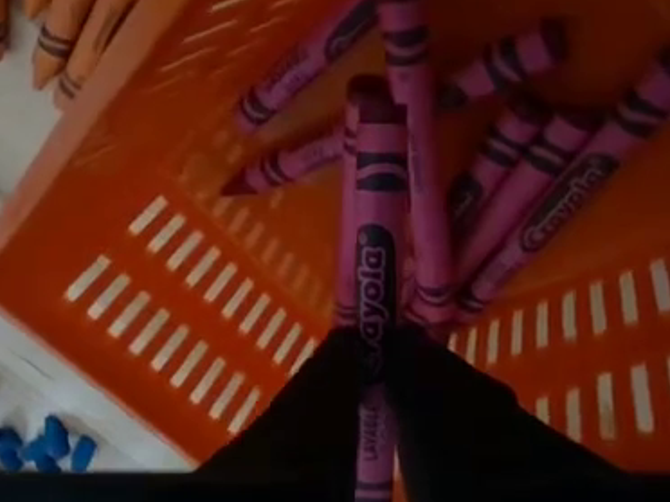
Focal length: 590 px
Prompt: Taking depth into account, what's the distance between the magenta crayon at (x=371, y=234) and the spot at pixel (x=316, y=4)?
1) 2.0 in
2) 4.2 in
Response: 1

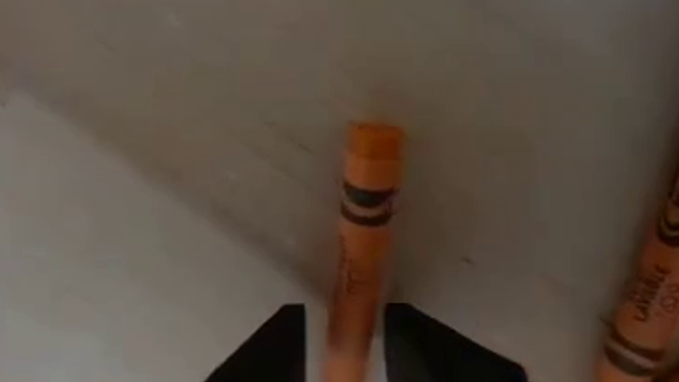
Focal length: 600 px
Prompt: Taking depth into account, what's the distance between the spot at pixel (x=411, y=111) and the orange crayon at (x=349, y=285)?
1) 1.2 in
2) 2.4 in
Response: 1

